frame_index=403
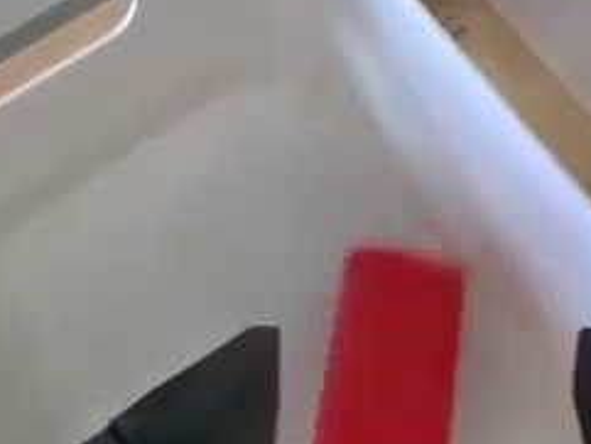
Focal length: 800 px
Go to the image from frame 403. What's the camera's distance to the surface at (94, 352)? 0.214 m
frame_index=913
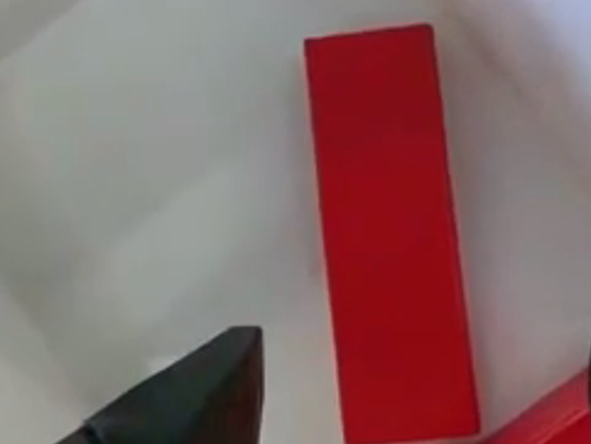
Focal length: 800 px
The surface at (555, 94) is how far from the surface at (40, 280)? 0.128 m
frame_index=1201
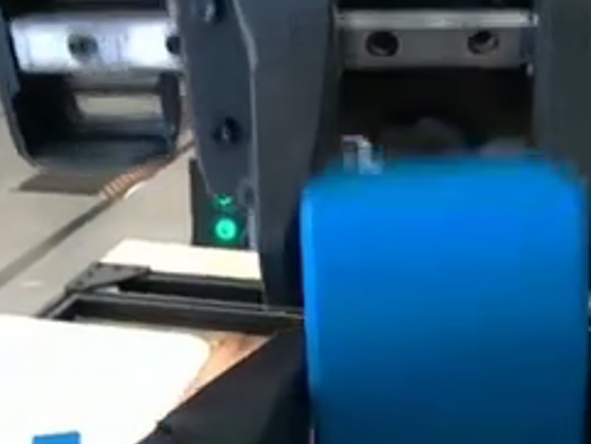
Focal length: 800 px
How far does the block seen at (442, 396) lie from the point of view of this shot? 0.085 m
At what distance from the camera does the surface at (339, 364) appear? 0.086 m
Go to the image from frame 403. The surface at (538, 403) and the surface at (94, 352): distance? 0.118 m
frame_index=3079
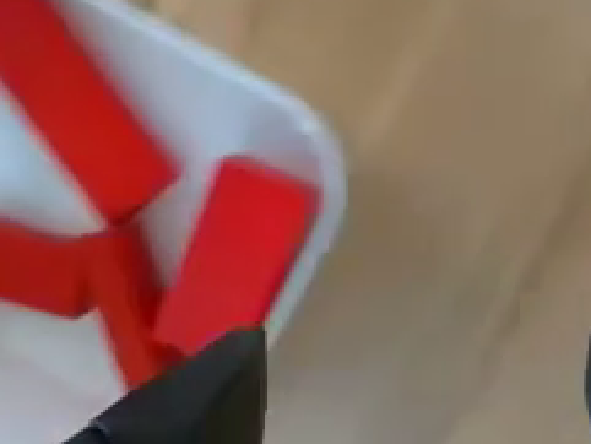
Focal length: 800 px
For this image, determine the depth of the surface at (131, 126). 0.265 m
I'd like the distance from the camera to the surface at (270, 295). 0.243 m
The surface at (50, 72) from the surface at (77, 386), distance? 0.109 m
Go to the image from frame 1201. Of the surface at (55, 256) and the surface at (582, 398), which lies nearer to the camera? the surface at (582, 398)
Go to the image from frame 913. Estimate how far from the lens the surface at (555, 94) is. 0.162 m
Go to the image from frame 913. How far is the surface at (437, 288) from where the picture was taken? 0.171 m
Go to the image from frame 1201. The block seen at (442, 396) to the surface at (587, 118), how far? 0.048 m
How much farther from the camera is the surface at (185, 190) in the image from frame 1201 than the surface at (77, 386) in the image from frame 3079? 3.554 m
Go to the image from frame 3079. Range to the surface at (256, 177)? 0.241 m
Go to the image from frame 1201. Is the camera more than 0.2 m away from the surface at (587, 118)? no
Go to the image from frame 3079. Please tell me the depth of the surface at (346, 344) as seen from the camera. 0.274 m
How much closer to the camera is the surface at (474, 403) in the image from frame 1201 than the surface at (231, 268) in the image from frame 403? 0.135 m
